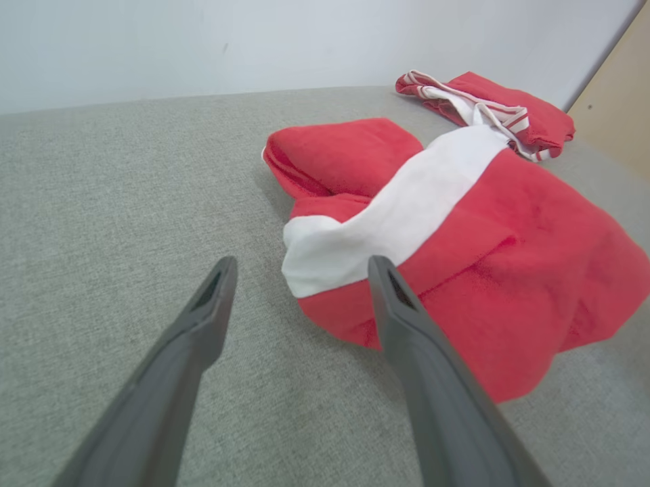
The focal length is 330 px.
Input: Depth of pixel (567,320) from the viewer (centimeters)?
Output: 13.4 cm
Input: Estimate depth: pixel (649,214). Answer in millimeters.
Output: 391 mm
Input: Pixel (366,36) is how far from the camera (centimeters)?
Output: 56.0 cm
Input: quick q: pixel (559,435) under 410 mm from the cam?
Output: Yes
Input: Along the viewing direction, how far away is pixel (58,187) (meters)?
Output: 0.179 m
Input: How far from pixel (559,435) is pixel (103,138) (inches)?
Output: 13.2 in
